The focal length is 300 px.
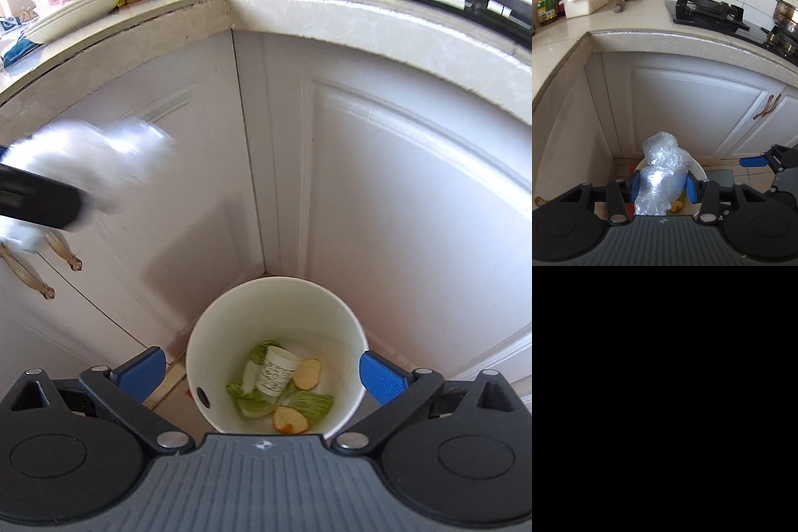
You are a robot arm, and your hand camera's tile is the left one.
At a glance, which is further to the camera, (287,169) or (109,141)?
(287,169)

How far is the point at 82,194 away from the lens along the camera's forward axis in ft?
0.350

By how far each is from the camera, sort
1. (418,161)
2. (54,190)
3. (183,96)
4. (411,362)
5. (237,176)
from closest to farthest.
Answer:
(54,190) → (418,161) → (183,96) → (237,176) → (411,362)

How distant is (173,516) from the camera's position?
0.031 meters

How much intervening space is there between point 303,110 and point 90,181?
341 mm

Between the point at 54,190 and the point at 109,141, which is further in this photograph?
the point at 109,141

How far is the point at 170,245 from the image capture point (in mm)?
514

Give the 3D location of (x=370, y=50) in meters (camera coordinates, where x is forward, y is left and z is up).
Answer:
(0.206, -0.091, 0.190)

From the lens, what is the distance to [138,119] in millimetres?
328

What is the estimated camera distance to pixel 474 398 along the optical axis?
0.063m

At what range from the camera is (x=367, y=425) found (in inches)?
2.36

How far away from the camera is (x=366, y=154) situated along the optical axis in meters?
0.356

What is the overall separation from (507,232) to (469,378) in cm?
37.8

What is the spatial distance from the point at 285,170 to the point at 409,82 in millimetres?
285

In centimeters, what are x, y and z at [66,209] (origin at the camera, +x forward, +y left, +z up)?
(10.1, 7.9, 2.4)

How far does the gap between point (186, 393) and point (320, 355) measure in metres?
0.409

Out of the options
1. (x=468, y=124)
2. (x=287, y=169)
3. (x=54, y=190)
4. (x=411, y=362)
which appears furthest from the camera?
(x=411, y=362)

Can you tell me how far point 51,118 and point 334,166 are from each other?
359 millimetres

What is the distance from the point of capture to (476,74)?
0.510ft

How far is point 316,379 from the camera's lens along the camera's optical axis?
566 millimetres

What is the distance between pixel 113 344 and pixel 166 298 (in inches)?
5.60

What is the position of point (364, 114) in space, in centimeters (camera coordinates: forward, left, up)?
(31.2, -11.4, 17.9)

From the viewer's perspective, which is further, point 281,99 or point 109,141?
point 281,99
